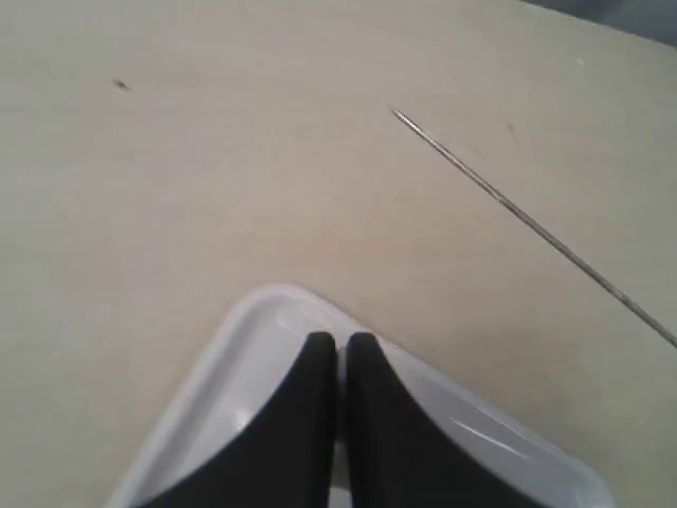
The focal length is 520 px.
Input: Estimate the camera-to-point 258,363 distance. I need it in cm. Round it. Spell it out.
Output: Twenty-four centimetres
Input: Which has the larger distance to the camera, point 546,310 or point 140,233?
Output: Point 546,310
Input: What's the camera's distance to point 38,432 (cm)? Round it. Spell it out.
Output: Nineteen centimetres
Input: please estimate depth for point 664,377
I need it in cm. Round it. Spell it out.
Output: Forty centimetres
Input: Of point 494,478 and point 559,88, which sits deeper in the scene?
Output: Point 559,88
